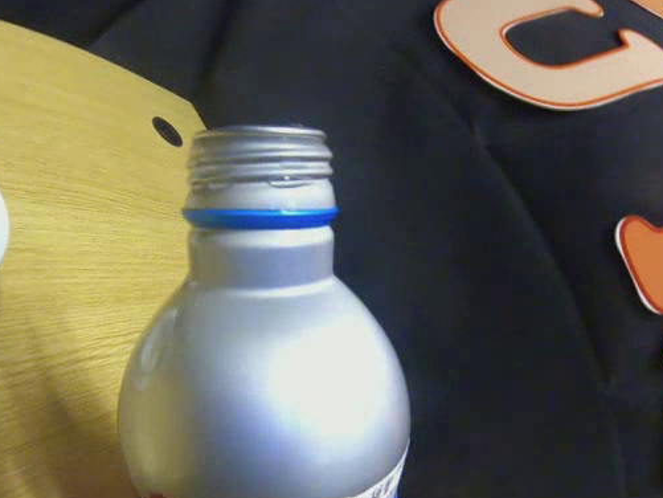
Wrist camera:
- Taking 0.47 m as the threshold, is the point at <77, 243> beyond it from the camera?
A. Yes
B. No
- B
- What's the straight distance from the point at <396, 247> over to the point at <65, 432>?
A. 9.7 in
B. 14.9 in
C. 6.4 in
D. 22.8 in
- B
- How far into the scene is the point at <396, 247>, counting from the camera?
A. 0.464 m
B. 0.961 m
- A
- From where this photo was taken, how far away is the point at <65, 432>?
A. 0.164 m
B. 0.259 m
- A
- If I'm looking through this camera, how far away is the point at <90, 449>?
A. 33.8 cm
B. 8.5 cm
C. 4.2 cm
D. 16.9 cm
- D
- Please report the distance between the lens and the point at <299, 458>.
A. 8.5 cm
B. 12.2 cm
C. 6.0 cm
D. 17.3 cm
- C
